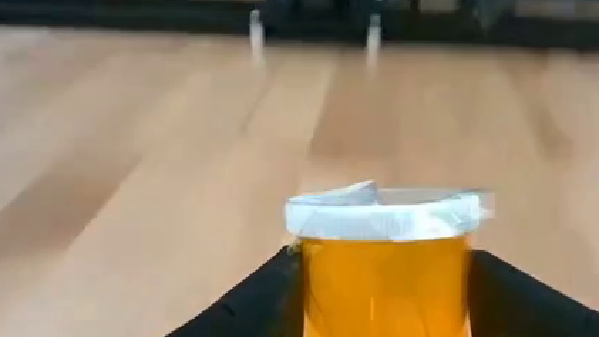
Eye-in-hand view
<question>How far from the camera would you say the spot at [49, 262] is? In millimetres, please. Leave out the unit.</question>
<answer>209</answer>
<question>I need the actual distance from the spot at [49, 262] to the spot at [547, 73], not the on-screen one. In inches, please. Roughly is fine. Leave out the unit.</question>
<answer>15</answer>
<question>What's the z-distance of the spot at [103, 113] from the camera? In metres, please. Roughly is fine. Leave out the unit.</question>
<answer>0.33</answer>
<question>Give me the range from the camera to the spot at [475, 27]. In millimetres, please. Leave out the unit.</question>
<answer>412</answer>
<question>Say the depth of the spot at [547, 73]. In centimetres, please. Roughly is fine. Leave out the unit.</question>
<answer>37</answer>
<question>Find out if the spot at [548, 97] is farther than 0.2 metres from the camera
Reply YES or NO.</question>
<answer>YES.</answer>
